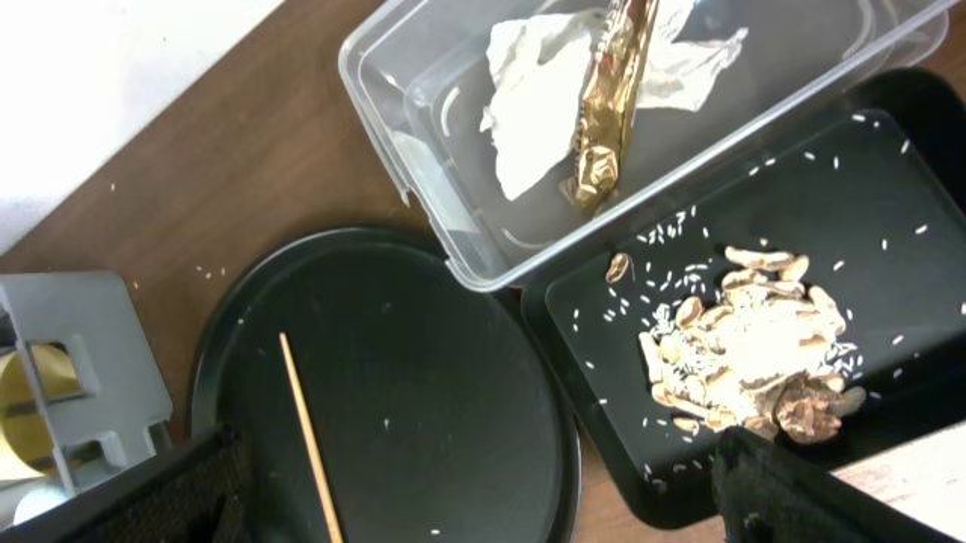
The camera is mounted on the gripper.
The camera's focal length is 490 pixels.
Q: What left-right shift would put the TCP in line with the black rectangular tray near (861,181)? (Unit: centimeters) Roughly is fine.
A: Right by 24cm.
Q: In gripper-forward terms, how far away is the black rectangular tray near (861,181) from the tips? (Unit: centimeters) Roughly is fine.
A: Roughly 23cm.
